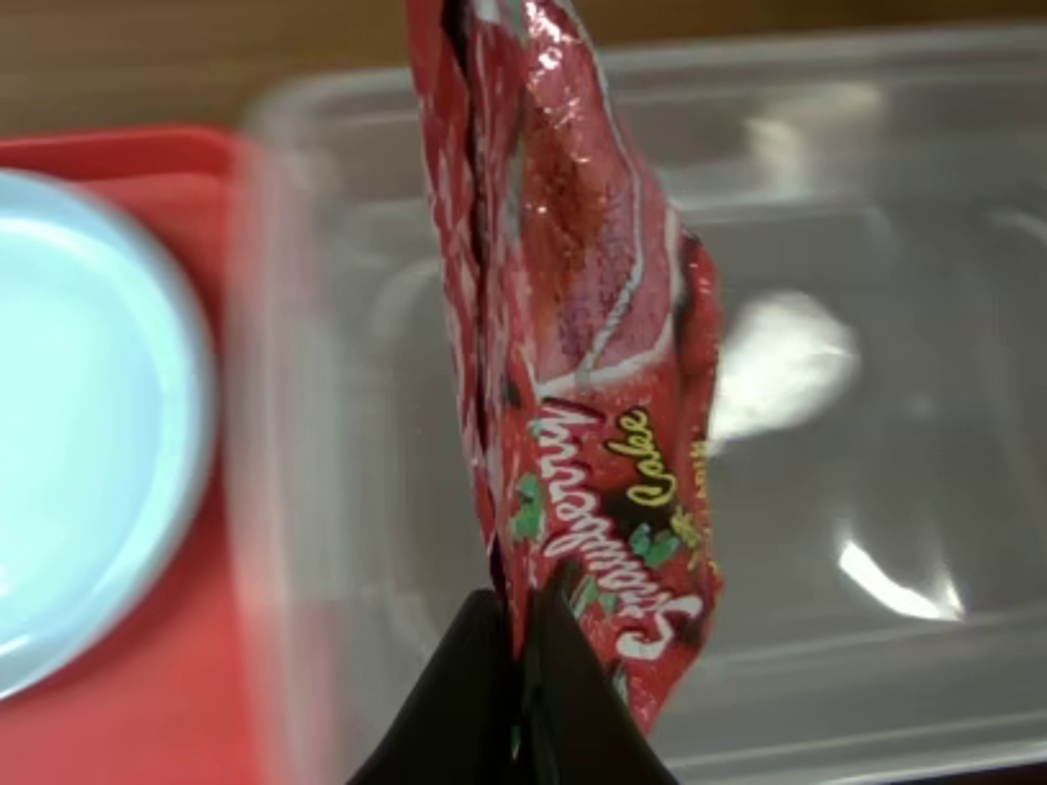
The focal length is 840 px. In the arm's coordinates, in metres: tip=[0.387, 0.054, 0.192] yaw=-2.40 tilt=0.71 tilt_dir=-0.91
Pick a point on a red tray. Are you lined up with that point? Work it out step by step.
Red tray: pixel (137, 719)
Spot straight below the gripper: (475, 581)
Gap right in the image ≈ -0.109 m
Gap up in the image ≈ -0.045 m
Image right, in the arm's axes = (cos(yaw), sin(yaw)) = (cos(-2.40), sin(-2.40)) = (-0.737, -0.675)
Image up, in the arm's axes = (-sin(yaw), cos(yaw)) = (0.675, -0.737)
Move = gap right × image right + gap up × image up = -0.109 × (-0.737, -0.675) + (-0.045) × (0.675, -0.737) = (0.050, 0.107) m
Goal = tip + move = (0.387, 0.054) + (0.050, 0.107) = (0.437, 0.161) m
Length of the move = √(0.050² + 0.107²) = 0.118 m
Lined up (within 0.02 m)? 0.118 ≥ 0.02, so no
